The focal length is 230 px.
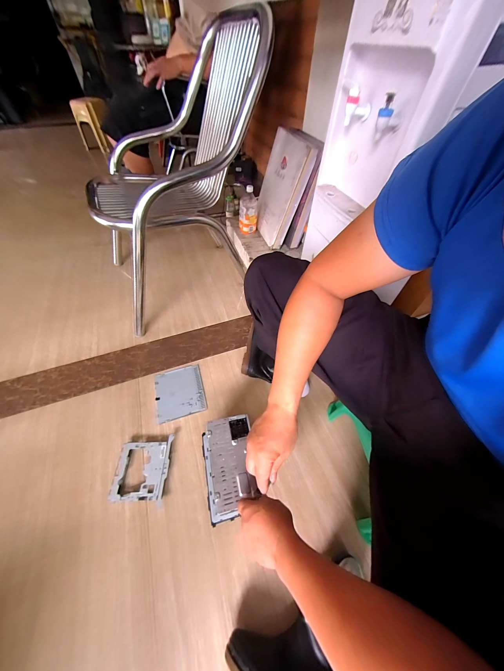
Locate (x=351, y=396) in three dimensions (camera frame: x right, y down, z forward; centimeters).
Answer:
(19.9, 12.3, 45.7)

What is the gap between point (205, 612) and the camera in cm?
49.6

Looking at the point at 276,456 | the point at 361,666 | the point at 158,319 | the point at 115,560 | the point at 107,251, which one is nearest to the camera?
the point at 361,666

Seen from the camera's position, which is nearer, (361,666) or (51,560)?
(361,666)

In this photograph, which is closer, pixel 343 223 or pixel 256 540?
pixel 256 540

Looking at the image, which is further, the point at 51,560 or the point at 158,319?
the point at 158,319

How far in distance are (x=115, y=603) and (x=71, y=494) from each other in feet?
0.918

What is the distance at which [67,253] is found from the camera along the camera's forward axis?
1.141 m

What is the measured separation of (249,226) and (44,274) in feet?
3.351

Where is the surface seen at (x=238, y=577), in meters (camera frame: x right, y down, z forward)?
(-0.031, 0.556, 0.524)

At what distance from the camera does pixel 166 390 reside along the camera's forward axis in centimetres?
80.4

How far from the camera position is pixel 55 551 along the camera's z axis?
1.863 ft

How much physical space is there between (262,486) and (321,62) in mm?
1398

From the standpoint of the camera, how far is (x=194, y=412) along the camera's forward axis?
0.752 meters

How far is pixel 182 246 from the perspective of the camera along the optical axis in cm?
126.5

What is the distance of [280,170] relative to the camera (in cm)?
103.9

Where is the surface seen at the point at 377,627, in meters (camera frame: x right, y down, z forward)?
(0.112, 0.261, 0.204)

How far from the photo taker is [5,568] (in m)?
0.549

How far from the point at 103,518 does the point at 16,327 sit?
101.1 cm

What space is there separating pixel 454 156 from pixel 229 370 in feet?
2.494

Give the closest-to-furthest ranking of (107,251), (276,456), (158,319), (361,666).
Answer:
(361,666)
(276,456)
(158,319)
(107,251)

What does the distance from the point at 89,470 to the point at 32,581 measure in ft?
0.759

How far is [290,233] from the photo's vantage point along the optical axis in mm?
1120
